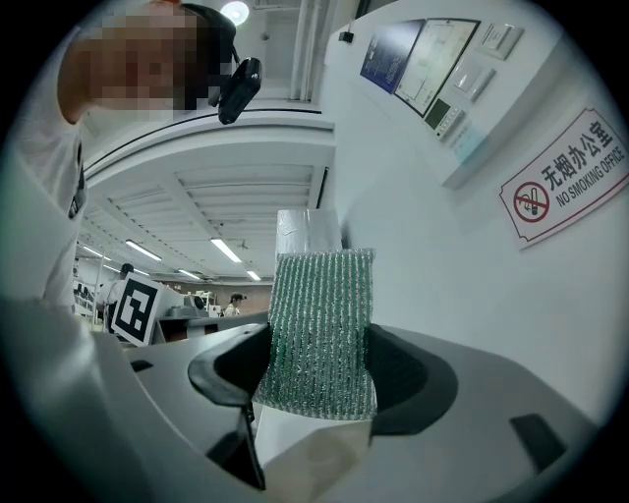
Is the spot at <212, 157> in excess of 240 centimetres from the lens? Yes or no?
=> no
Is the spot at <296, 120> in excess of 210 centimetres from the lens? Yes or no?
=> no
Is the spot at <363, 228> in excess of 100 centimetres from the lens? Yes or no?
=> no
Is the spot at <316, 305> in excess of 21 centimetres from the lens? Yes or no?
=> no
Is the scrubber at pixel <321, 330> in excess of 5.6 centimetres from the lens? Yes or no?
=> yes
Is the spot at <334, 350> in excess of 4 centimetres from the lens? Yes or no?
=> yes
